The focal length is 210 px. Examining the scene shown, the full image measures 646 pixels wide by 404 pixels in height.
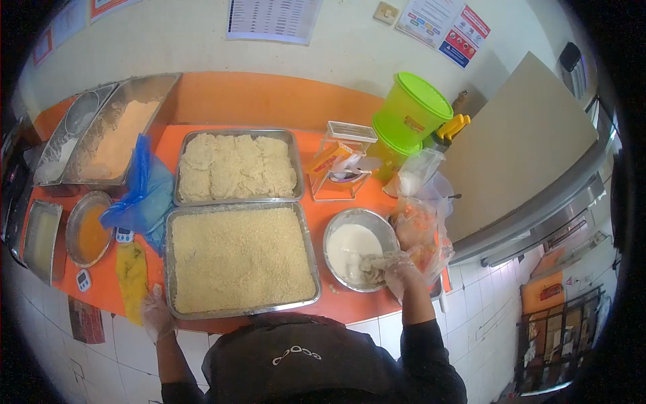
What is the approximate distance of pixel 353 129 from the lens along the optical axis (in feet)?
1.772

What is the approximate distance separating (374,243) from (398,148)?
0.307 meters

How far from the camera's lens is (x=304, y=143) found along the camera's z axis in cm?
83.1

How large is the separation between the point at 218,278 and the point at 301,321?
230 millimetres

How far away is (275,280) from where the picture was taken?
0.468m

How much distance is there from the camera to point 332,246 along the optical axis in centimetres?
57.4

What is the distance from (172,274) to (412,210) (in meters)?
0.689

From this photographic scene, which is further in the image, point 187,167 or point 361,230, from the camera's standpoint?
point 361,230

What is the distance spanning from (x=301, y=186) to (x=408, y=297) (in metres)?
0.420

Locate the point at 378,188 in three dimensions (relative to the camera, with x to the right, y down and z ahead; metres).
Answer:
(0.250, -0.046, 0.731)

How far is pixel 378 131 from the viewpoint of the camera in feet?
1.981

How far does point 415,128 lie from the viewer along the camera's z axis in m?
0.518

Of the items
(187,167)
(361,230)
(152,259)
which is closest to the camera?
(152,259)

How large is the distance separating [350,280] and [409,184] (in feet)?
1.288

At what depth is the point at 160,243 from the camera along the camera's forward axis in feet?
1.444

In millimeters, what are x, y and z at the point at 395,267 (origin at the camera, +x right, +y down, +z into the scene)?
(200, 155, 438)

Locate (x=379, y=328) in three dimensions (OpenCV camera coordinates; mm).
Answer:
(507, 934, 1243)

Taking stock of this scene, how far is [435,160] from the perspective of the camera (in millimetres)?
582

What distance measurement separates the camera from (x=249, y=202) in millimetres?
533

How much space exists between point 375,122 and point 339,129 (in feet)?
0.572

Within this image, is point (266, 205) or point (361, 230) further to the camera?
point (361, 230)

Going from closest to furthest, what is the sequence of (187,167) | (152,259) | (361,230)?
(152,259), (187,167), (361,230)

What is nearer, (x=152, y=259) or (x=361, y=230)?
(x=152, y=259)
